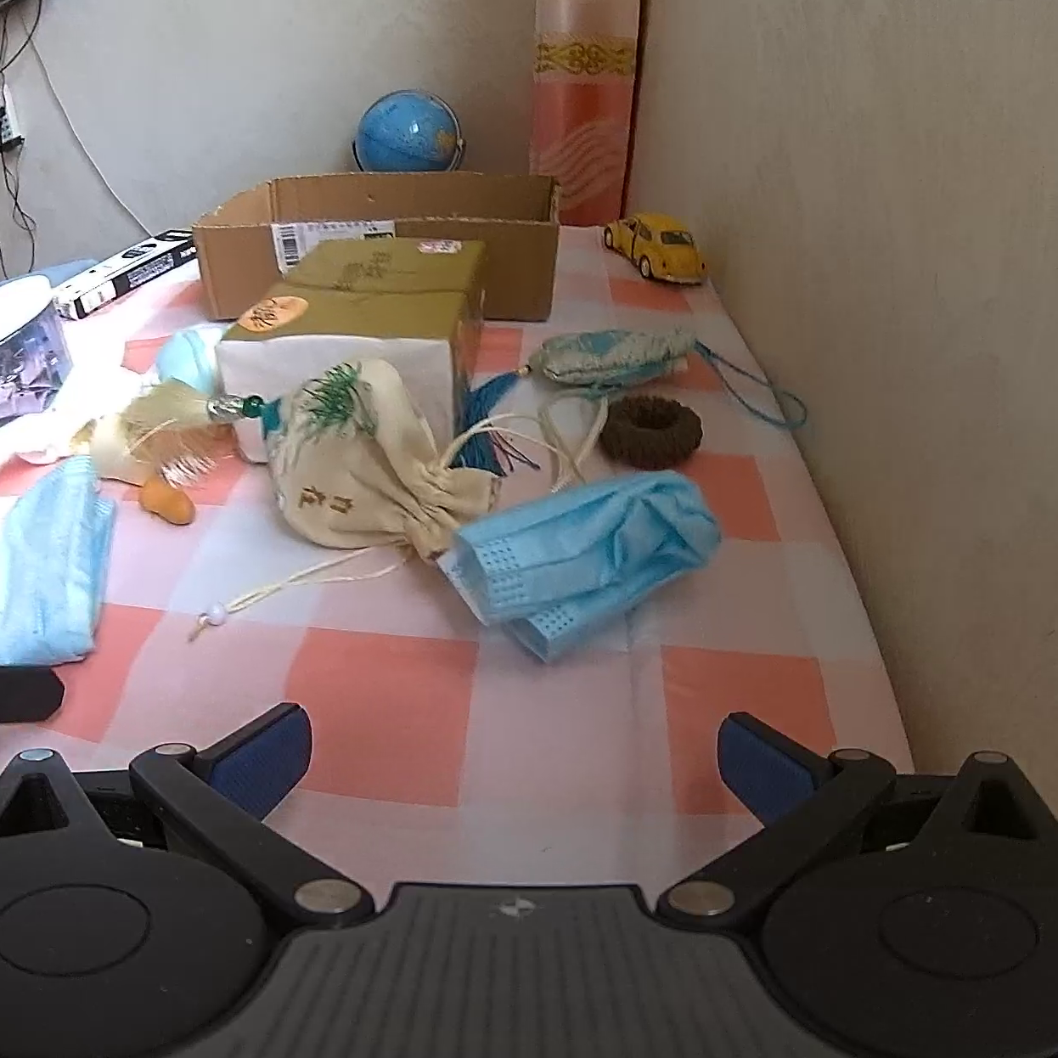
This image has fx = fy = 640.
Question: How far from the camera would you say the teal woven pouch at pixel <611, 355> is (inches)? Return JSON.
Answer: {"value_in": 11.2}

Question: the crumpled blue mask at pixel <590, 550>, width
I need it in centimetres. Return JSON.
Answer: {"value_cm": 4.4}

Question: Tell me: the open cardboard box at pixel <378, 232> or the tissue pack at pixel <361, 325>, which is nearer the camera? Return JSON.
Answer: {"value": "tissue pack"}

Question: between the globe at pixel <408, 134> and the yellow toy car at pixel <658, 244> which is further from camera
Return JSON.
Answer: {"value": "globe"}

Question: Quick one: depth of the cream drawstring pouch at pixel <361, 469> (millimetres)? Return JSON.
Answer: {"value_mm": 210}

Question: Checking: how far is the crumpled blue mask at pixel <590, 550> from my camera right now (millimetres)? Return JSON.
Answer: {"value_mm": 182}

